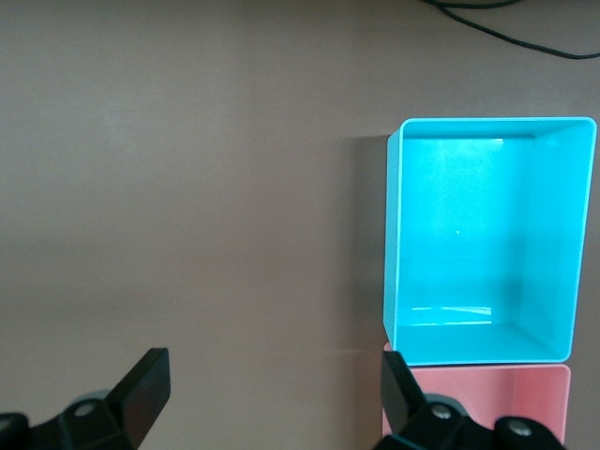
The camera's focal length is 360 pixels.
Distance, the pink tub seen at x=487, y=403 to the blue bin seen at x=391, y=243? (Unit: centimeters) Tell me briefly.
Roughly 34.3 centimetres.
From the camera's point of view, which is nearer: the blue bin seen at x=391, y=243 or the pink tub seen at x=487, y=403? Tell me briefly.
The blue bin.
The surface at x=174, y=270 — depth? (Unit: centimeters) Tell me briefly.
Roughly 55.6 centimetres from the viewpoint.
How far off is the surface at x=66, y=257 from whoever took this picture? (Unit: centimeters) Tell me briefly.
55.0 centimetres or so.
Where along the depth axis is the surface at x=460, y=387, counting from the camera? (Unit: centimeters) Answer in a sentence.
I'd estimate 59.4 centimetres.
Which is at a greater distance from the camera, the surface at x=559, y=208 or the surface at x=237, y=378? Answer in a sentence.
It would be the surface at x=237, y=378.
